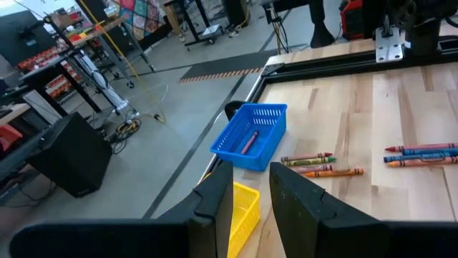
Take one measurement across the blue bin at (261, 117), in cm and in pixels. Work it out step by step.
Real size: about 11.6 cm
Edge pixels: (231, 120), (278, 144)
Size in the image = sqrt((278 - 231)^2 + (144 - 120)^2) = 53 px
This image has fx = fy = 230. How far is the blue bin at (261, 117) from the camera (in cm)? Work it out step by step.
Distance = focal length * real size / size in the image = 230 * 11.6 / 53 = 50.3 cm
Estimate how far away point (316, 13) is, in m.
2.465
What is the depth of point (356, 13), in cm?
219.9
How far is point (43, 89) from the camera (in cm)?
255.8
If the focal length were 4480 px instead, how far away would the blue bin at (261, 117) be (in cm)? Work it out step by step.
Distance = focal length * real size / size in the image = 4480 * 11.6 / 53 = 980.5 cm
